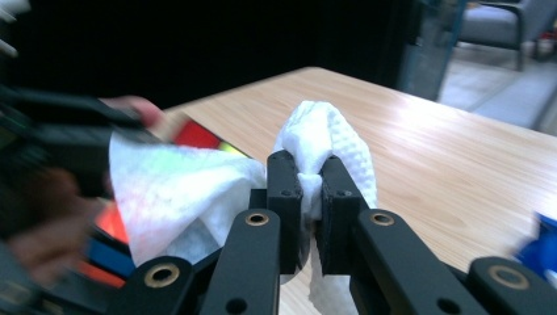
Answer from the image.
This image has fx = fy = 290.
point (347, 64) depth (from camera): 1389 mm
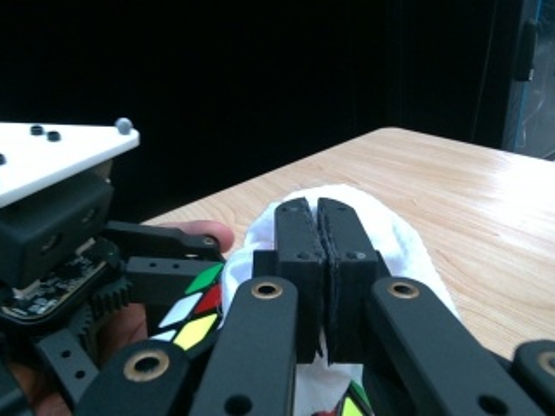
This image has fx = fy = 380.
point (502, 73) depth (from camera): 1206 mm
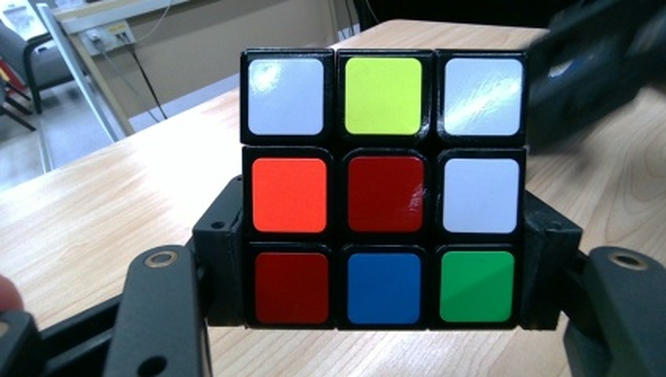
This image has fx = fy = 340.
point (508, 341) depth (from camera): 161 mm
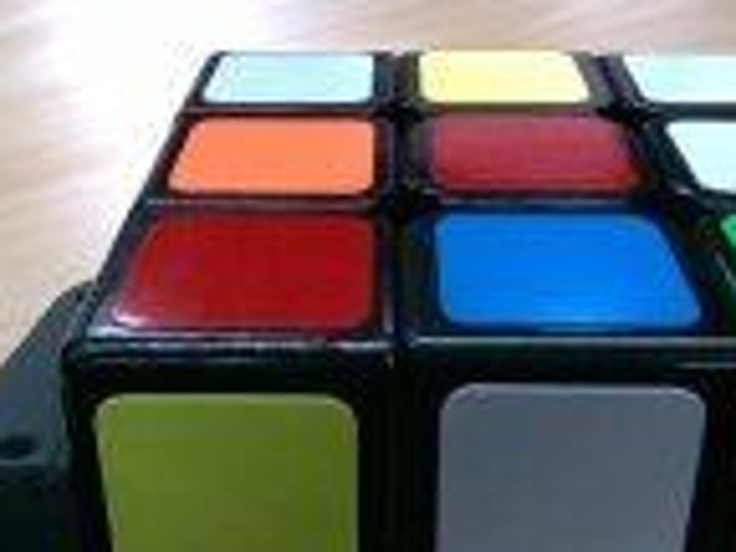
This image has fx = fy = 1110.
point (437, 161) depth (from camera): 82 mm
